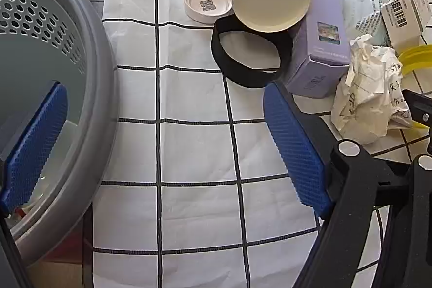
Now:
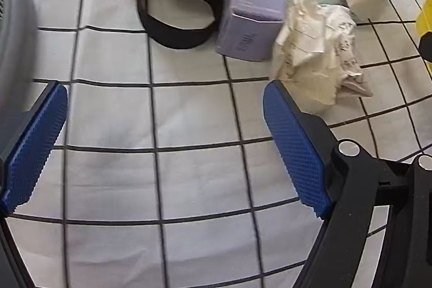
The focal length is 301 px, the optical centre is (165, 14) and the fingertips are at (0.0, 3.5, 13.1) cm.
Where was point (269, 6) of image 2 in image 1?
[337, 52]
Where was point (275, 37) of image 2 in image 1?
[341, 78]
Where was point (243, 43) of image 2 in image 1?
[311, 83]
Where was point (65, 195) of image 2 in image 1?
[159, 228]
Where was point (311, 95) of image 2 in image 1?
[367, 128]
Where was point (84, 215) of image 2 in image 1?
[177, 244]
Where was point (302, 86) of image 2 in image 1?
[361, 120]
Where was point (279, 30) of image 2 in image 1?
[346, 72]
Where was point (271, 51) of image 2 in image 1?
[335, 89]
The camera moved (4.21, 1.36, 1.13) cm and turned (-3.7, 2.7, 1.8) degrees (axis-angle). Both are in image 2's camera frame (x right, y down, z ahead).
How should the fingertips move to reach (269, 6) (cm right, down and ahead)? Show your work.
In image 1: (337, 52)
Lens distortion: too large to triangulate
Depth by eye ≈ 15.7 cm
Right of the camera ≈ 5.7 cm
Down from the camera ≈ -0.4 cm
From the fingertips = (right, down, depth) - fingertips = (5.7, -0.4, 15.7) - (0.0, 3.5, 13.1) = (5.7, -3.9, 2.6) cm
Would closing now pinch that exact spot? no
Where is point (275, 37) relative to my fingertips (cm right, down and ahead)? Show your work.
In image 1: (341, 78)
Lens distortion: too large to triangulate
Depth by eye ≈ 16.2 cm
Right of the camera ≈ 6.3 cm
Down from the camera ≈ 1.3 cm
From the fingertips = (right, down, depth) - fingertips = (6.3, 1.3, 16.2) - (0.0, 3.5, 13.1) = (6.3, -2.2, 3.1) cm
Would closing now pinch that exact spot? no
